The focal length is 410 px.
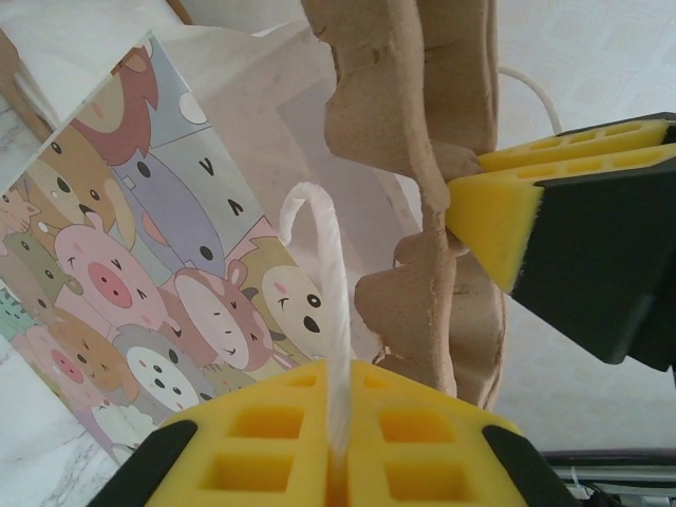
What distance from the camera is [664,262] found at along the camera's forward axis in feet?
0.330

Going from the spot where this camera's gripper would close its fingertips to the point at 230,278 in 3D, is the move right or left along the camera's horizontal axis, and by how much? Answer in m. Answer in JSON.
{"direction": "left", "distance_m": 0.041}

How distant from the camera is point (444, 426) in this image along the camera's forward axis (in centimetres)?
6.7

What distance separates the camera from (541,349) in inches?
22.67

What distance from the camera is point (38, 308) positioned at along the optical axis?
23.9cm

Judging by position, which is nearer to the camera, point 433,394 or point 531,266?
point 433,394

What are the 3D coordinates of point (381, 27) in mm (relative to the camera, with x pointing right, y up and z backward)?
(10, 52, -95)

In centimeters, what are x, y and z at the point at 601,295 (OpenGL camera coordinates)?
(7.2, -1.2, -11.1)

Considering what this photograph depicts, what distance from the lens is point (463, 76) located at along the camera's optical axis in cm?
17.1

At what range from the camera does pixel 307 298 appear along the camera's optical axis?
5.67 inches

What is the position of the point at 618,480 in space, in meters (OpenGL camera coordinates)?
(0.407, -0.329, -0.591)

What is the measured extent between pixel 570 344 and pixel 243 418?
596mm

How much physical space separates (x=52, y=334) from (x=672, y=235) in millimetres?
299

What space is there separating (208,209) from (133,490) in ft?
0.340

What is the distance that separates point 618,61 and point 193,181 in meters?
0.432

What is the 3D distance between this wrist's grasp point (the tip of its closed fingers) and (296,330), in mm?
63

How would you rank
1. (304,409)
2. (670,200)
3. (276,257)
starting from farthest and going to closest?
(276,257)
(670,200)
(304,409)

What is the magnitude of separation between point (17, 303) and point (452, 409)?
0.907 feet

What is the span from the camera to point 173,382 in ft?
0.722

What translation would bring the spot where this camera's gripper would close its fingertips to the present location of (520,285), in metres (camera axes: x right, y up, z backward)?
(0.054, 0.020, -0.027)

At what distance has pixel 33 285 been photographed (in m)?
0.226

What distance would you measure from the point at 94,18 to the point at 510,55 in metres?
0.400

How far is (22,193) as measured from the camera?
18.4 centimetres

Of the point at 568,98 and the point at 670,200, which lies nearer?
the point at 670,200

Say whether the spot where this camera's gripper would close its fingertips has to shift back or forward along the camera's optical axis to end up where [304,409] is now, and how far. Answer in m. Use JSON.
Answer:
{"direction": "back", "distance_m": 0.026}

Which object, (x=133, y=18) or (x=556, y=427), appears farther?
(x=556, y=427)

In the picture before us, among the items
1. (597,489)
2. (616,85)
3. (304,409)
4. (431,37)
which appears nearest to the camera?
(304,409)
